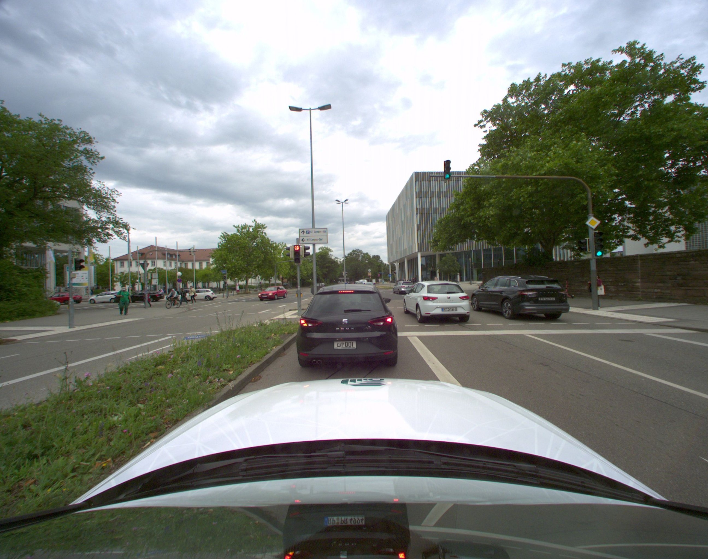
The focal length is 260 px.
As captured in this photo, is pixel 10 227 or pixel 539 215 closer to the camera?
pixel 539 215

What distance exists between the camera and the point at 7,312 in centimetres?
1429

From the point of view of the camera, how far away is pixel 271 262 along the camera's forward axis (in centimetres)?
4798

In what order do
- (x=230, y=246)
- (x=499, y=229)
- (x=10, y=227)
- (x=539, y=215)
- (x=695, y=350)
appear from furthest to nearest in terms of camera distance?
(x=230, y=246) → (x=10, y=227) → (x=499, y=229) → (x=539, y=215) → (x=695, y=350)

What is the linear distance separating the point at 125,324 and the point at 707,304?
25.5 m

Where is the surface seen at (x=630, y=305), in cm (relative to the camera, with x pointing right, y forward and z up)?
(1218, 1189, -122)

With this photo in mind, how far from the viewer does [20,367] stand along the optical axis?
224 inches

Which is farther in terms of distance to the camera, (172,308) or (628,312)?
(172,308)

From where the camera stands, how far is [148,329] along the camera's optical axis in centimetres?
1053

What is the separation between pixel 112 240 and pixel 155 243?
821 inches

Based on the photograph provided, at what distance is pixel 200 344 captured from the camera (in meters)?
5.93

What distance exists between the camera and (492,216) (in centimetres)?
1601

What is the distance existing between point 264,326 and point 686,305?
1639 cm

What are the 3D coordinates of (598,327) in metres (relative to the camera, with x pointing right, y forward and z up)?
(7.08, 7.81, -1.44)

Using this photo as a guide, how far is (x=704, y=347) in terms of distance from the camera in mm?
5500

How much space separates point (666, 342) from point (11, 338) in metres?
20.3

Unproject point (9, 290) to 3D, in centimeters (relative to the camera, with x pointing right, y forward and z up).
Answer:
(-1996, 1513, -72)

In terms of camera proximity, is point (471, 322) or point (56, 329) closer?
point (471, 322)

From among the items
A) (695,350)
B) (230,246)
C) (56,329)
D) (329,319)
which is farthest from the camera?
(230,246)

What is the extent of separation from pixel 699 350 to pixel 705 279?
9.22 m

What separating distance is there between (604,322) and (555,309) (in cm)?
180

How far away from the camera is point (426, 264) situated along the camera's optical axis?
3109 inches

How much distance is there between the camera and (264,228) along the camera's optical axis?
46886 mm
